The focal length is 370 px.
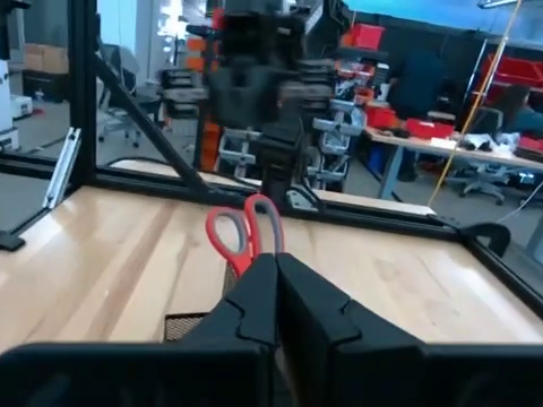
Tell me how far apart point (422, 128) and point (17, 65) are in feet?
11.951

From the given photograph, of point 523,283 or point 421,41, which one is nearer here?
point 523,283

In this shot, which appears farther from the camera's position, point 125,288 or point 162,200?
point 162,200

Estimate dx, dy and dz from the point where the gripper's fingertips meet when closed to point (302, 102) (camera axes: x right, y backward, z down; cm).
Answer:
(3.1, -27.3, -12.3)

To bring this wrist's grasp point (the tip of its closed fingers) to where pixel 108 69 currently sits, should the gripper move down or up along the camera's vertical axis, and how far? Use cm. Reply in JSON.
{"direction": "up", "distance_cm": 24.0}

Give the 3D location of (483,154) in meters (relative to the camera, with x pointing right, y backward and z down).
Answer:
(1.187, -2.179, -0.277)

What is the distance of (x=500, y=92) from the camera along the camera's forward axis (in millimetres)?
3532

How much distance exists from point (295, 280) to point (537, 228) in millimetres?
3236

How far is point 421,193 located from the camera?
332.5 cm

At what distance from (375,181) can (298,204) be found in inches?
112.39

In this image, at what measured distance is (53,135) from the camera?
3084 millimetres

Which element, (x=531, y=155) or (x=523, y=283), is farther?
(x=531, y=155)

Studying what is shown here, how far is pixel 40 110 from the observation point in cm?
359.4

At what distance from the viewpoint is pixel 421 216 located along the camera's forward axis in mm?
768

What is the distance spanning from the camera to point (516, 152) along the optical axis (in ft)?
7.592

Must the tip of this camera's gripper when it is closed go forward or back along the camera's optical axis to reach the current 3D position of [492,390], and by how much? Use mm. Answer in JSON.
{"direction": "back", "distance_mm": 72}

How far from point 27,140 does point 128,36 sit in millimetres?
1757

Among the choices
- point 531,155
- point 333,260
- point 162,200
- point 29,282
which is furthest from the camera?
point 531,155

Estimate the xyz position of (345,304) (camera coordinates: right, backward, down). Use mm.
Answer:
(14, -72, 20)

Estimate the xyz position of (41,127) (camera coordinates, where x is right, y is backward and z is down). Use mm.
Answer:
(-2128, -3194, -707)

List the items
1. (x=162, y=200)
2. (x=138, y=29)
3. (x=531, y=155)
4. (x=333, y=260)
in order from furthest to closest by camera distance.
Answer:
(x=138, y=29) > (x=531, y=155) > (x=162, y=200) > (x=333, y=260)

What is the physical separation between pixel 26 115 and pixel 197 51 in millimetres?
2169

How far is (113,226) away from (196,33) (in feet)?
7.059

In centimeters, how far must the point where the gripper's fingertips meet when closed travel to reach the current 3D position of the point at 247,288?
3.2

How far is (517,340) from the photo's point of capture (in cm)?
46.8

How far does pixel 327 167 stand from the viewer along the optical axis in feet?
7.447

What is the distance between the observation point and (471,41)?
161.01 inches
